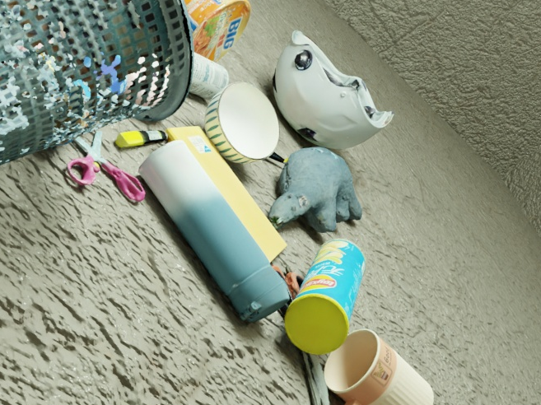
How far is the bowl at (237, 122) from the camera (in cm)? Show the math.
Opposite edges: (241, 81), (241, 163)
True span: about 11.7 cm
Span in pixels = 163 - 81 = 82 px
Focal length: about 760 px
Distance = focal length * true span / span in pixels = 760 * 11.7 / 82 = 108.4 cm
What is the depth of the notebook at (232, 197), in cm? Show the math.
Opposite edges: (178, 127), (281, 252)
True span: about 20.9 cm
Span in pixels = sqrt((281 - 178)^2 + (252 - 127)^2) = 162 px
Distance = focal length * true span / span in pixels = 760 * 20.9 / 162 = 98.0 cm
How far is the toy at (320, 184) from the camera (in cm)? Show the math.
Opposite edges: (268, 213), (361, 212)
True span: about 14.9 cm
Span in pixels = sqrt((361 - 268)^2 + (213 - 212)^2) = 93 px
Distance = focal length * true span / span in pixels = 760 * 14.9 / 93 = 121.8 cm
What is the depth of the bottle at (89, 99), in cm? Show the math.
Opposite edges: (36, 79), (135, 79)
True span: about 10.8 cm
Span in pixels = 135 - 36 = 99 px
Distance = focal length * true span / span in pixels = 760 * 10.8 / 99 = 82.9 cm
